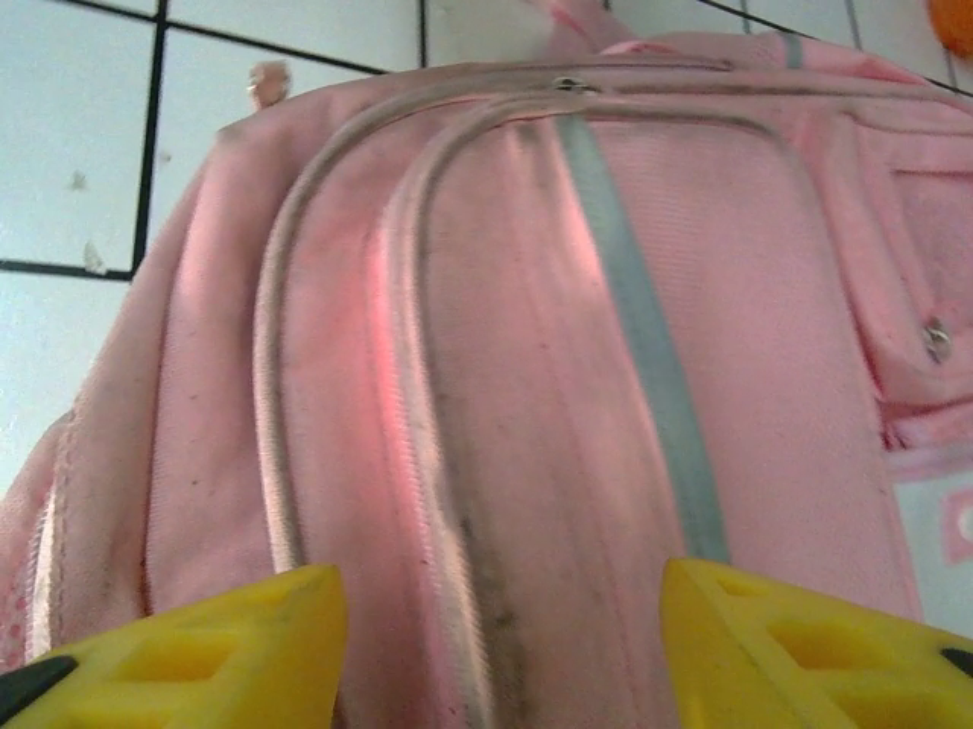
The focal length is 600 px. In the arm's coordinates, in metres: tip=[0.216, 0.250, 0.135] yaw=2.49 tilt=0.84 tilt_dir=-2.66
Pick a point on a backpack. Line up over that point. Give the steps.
Backpack: at (491, 340)
Going straight down, the gripper lands at: (420, 579)
Offset right in the picture ≈ 0.010 m
Offset up in the picture ≈ 0.051 m
Picture right, in the arm's axes = (cos(yaw), sin(yaw)) = (cos(2.49), sin(2.49)) = (-0.795, 0.606)
Picture up, in the arm's axes = (-sin(yaw), cos(yaw)) = (-0.606, -0.795)
Move = offset right * picture right + offset up * picture up = 0.010 * (-0.795, 0.606) + 0.051 * (-0.606, -0.795) = (-0.039, -0.034) m
New position = tip + move = (0.216, 0.250) + (-0.039, -0.034) = (0.177, 0.216) m
Length of the move = sqrt((-0.039)^2 + (-0.034)^2) = 0.052 m
Lined up before moving (within 0.02 m)? 0.052 >= 0.02, so no
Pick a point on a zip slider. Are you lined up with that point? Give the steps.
Zip slider: at (569, 84)
Going straight down, the gripper lands at: (420, 579)
Offset right in the picture ≈ 0.037 m
Offset up in the picture ≈ 0.129 m
Picture right, in the arm's axes = (cos(yaw), sin(yaw)) = (cos(2.49), sin(2.49)) = (-0.795, 0.606)
Picture up, in the arm's axes = (-sin(yaw), cos(yaw)) = (-0.606, -0.795)
Move = offset right * picture right + offset up * picture up = 0.037 * (-0.795, 0.606) + 0.129 * (-0.606, -0.795) = (-0.108, -0.080) m
New position = tip + move = (0.216, 0.250) + (-0.108, -0.080) = (0.108, 0.170) m
Length of the move = sqrt((-0.108)^2 + (-0.080)^2) = 0.134 m
Lined up (within 0.02 m)? 0.134 >= 0.02, so no
